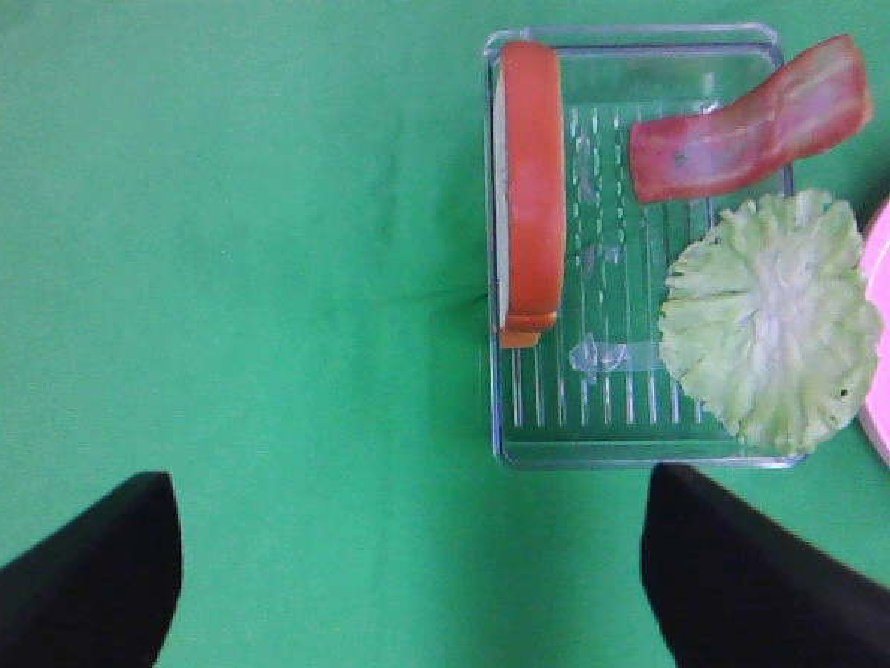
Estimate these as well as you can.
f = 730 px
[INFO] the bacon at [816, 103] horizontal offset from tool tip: 17.1 cm to the right
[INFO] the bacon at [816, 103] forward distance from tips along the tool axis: 21.6 cm
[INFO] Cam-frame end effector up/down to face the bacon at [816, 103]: up
